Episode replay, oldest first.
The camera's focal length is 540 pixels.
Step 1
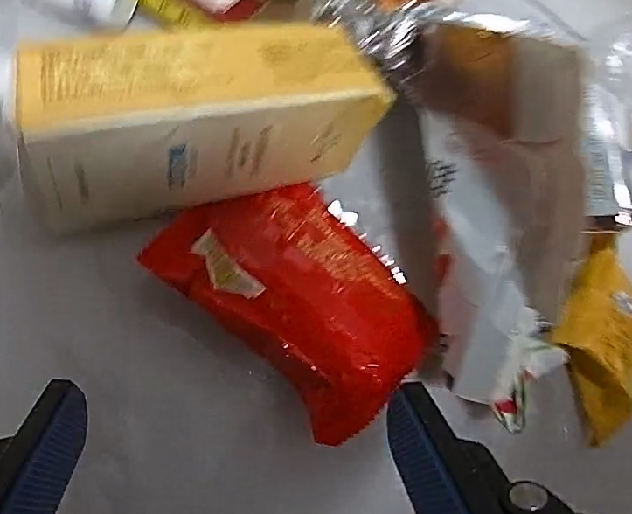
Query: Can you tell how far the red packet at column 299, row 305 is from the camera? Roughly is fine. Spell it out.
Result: eighteen centimetres
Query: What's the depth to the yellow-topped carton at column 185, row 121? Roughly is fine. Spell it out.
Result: fifteen centimetres
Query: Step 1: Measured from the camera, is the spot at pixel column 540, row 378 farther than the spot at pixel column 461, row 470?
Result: yes
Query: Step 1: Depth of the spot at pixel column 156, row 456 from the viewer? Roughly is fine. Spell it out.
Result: sixteen centimetres
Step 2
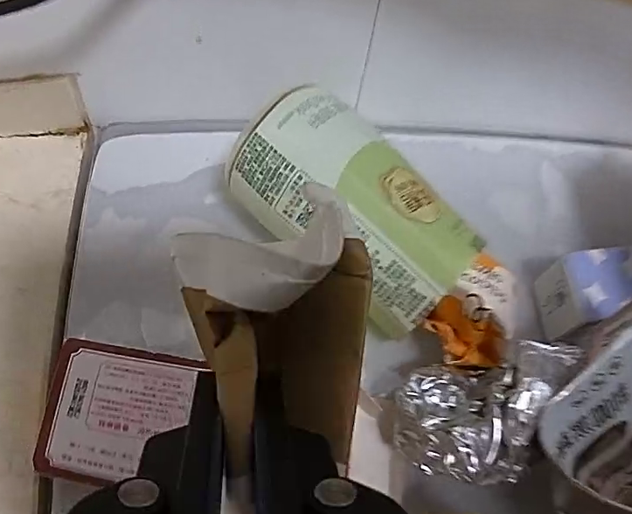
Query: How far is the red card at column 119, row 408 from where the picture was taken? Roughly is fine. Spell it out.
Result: eighteen centimetres
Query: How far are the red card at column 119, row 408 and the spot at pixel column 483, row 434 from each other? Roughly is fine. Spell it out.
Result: thirteen centimetres
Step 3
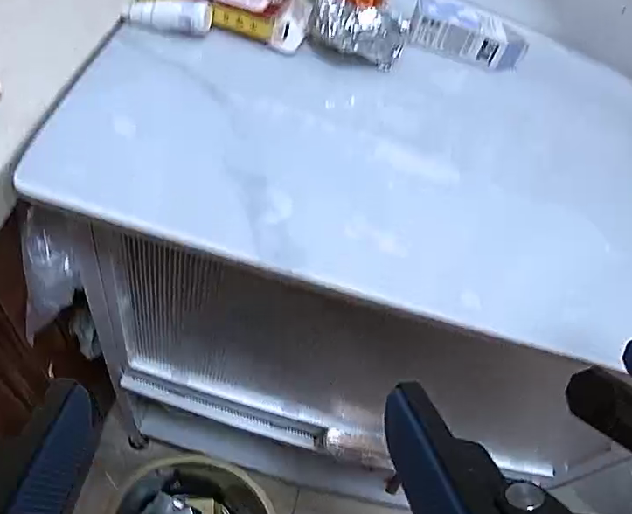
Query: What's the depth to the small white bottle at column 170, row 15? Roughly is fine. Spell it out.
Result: thirty-eight centimetres
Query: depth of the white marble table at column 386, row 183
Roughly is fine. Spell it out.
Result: thirty-six centimetres
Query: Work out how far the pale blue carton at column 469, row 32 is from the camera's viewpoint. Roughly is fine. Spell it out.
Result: forty-four centimetres
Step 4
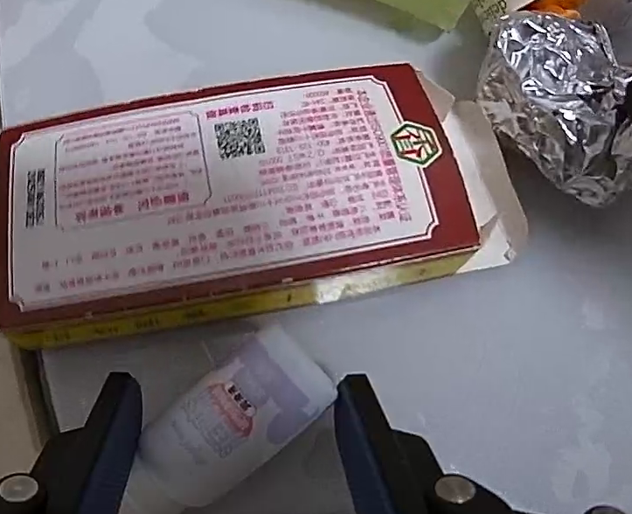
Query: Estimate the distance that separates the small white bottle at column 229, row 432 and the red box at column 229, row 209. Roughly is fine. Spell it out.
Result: five centimetres
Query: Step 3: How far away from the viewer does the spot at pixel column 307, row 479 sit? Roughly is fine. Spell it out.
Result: eighty-nine centimetres
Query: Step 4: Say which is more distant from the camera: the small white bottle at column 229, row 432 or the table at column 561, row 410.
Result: the table
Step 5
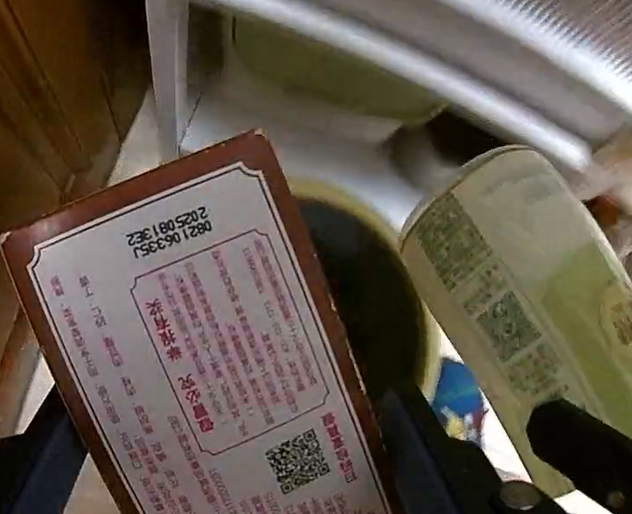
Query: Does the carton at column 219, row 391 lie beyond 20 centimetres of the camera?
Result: no
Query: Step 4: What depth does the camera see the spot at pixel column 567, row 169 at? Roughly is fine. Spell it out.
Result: thirteen centimetres
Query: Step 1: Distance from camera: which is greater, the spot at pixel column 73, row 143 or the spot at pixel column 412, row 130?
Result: the spot at pixel column 412, row 130
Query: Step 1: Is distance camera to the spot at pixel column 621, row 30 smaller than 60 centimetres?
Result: yes
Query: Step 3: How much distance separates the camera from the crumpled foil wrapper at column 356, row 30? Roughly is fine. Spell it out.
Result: thirty-nine centimetres
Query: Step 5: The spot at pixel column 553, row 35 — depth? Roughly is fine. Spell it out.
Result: twenty centimetres
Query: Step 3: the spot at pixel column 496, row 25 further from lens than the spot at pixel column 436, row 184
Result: yes
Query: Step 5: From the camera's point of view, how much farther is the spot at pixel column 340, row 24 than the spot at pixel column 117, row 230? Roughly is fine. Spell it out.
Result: fourteen centimetres
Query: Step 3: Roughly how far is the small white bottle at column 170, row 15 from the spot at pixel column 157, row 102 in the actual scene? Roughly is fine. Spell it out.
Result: nine centimetres
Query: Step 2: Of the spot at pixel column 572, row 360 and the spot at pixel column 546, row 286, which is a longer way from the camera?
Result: the spot at pixel column 546, row 286
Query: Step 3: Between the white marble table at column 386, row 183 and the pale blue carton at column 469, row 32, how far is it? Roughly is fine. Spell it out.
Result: twenty centimetres
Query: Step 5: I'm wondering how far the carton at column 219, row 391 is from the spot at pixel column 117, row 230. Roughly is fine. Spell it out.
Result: three centimetres
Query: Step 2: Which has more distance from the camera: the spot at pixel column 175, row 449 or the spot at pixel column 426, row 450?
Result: the spot at pixel column 426, row 450
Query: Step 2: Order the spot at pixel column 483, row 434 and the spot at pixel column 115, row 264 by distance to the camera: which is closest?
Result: the spot at pixel column 483, row 434
